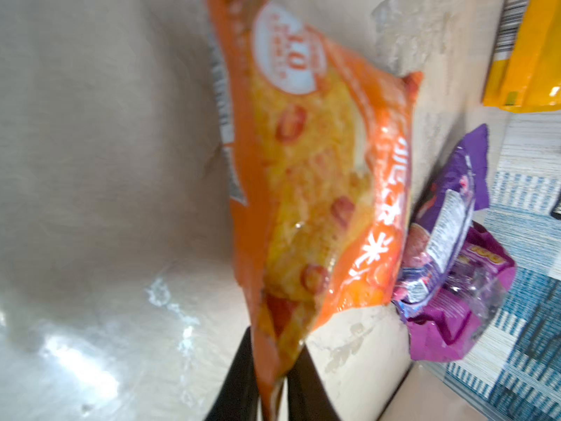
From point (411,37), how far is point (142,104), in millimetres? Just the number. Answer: 161
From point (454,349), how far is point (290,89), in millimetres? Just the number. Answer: 351
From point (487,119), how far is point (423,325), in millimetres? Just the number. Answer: 246
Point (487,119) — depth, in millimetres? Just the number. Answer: 289
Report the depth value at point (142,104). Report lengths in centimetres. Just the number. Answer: 6.9
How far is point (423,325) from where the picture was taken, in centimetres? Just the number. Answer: 29.9
